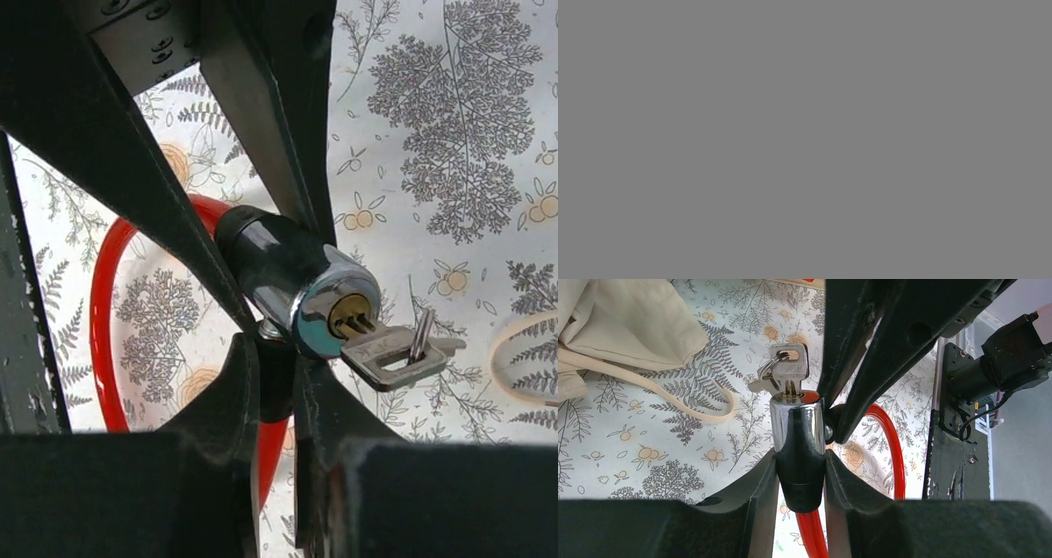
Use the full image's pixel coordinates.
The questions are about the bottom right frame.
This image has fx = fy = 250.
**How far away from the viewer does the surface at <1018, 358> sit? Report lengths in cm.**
33.2 centimetres.

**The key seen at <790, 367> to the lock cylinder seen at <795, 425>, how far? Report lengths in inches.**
1.1 inches.

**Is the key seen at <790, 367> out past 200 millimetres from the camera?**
No.

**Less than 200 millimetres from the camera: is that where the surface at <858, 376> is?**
Yes.

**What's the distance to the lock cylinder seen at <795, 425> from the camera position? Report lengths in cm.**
10.9 centimetres.

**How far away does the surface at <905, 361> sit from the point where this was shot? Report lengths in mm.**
94 millimetres.

